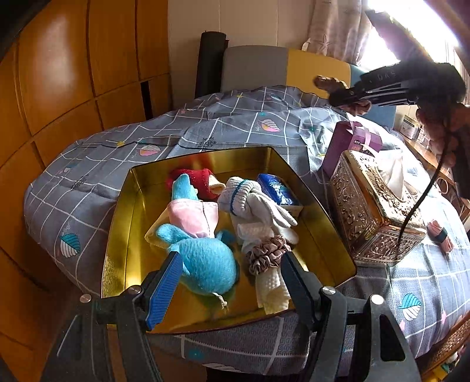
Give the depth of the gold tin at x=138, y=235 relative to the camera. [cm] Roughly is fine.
About 25 centimeters.

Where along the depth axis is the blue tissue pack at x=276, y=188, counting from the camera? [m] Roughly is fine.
0.27 meters from the camera.

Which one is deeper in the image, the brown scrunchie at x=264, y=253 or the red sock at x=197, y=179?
The red sock is farther.

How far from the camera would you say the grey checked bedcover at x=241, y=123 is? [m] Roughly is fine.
That's 0.51 meters.

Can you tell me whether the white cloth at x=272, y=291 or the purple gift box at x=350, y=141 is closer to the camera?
The white cloth is the nearer one.

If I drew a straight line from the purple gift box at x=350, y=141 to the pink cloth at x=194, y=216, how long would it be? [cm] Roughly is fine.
The distance is about 31 centimeters.

